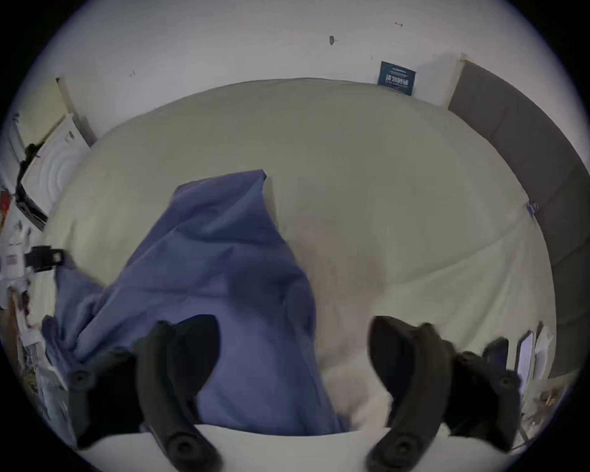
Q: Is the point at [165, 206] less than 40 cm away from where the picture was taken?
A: Yes.
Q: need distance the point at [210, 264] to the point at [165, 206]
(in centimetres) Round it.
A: 11 cm.
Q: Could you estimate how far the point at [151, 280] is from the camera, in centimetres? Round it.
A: 16 cm.
